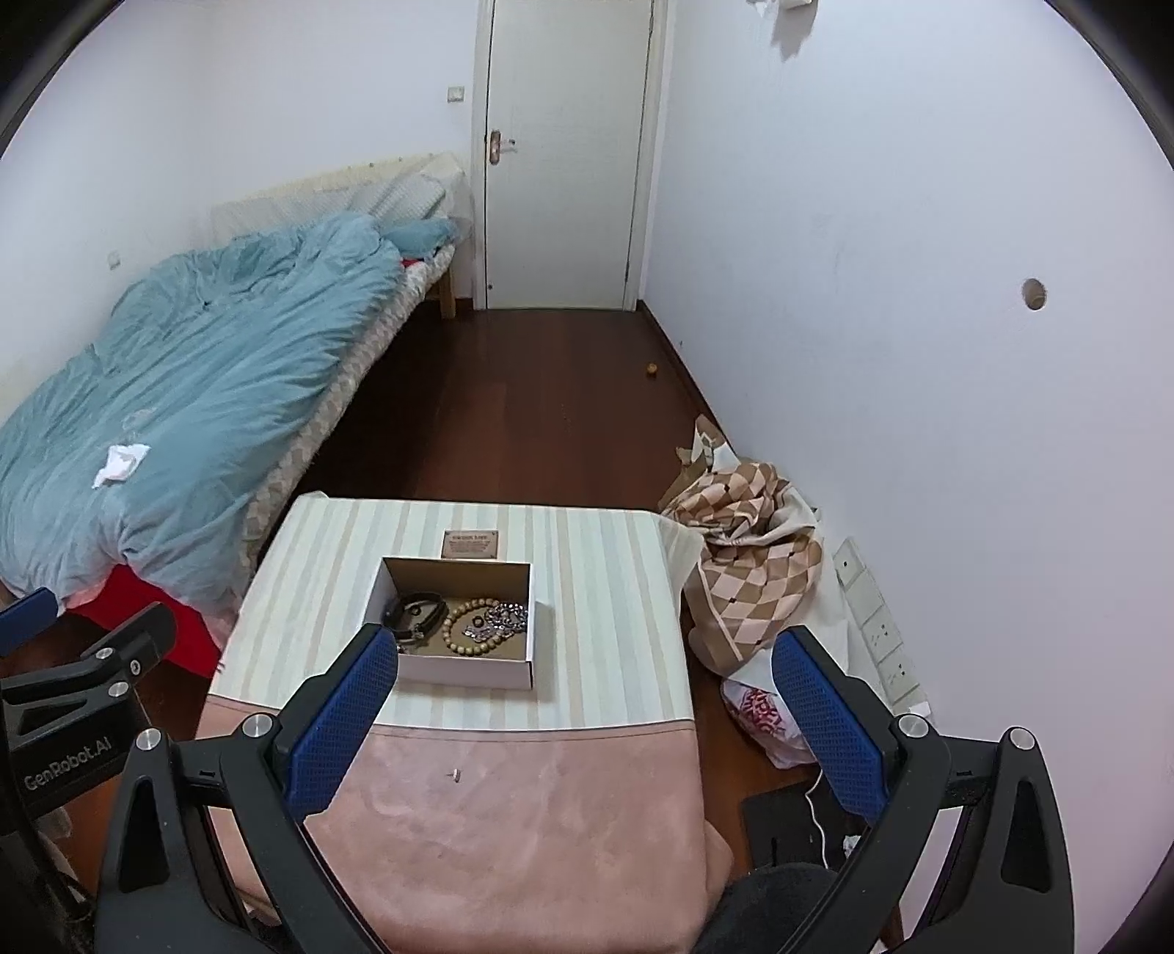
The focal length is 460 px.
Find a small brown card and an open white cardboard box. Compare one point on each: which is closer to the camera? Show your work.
Small brown card: pixel (470, 544), depth ≈ 58.8 cm
Open white cardboard box: pixel (470, 670), depth ≈ 41.2 cm
Compare the depths: 41.2 < 58.8
Closer to the camera: open white cardboard box
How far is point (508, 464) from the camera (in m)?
1.405
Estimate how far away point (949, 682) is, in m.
0.506
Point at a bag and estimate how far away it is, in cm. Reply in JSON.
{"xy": [764, 723], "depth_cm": 68.9}
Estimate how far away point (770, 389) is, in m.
1.144
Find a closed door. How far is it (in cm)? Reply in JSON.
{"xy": [569, 147], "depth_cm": 176.6}
